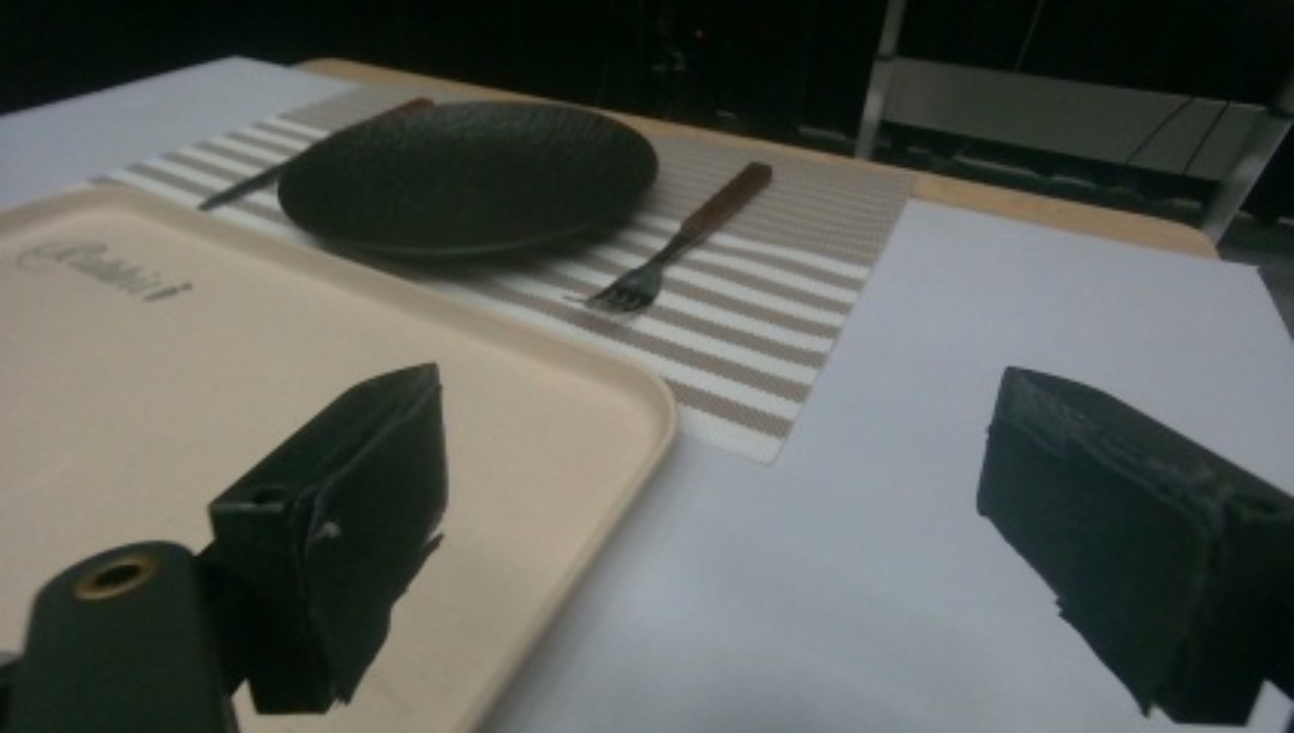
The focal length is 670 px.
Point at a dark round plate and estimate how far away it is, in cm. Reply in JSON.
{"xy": [468, 178], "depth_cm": 39.6}
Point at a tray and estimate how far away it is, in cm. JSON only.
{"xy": [190, 328], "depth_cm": 28.6}
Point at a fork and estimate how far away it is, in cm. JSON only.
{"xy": [630, 294], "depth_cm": 31.1}
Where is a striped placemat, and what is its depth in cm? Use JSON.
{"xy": [733, 334], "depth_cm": 29.2}
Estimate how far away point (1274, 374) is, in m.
0.277
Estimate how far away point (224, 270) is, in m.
0.323
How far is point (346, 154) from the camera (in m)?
0.400
